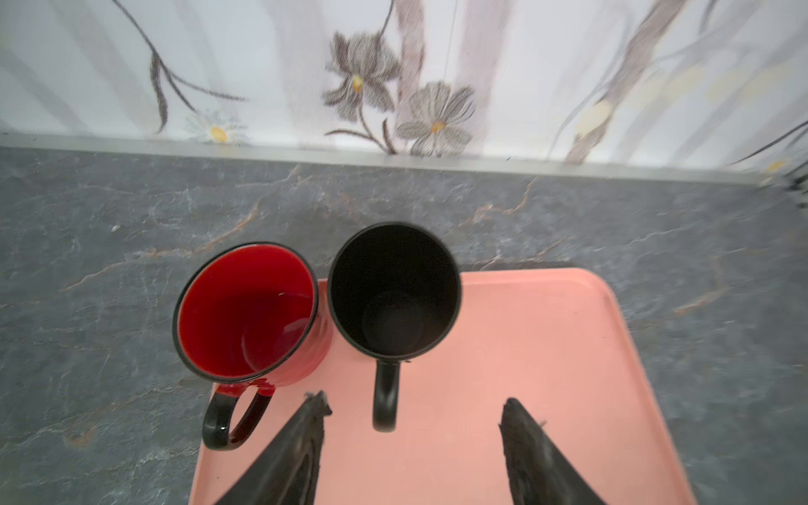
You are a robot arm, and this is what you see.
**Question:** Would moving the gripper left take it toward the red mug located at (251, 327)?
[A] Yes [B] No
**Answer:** [A] Yes

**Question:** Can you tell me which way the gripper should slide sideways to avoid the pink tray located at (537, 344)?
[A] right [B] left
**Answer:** [B] left

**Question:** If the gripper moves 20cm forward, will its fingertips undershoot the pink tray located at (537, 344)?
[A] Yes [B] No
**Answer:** [B] No

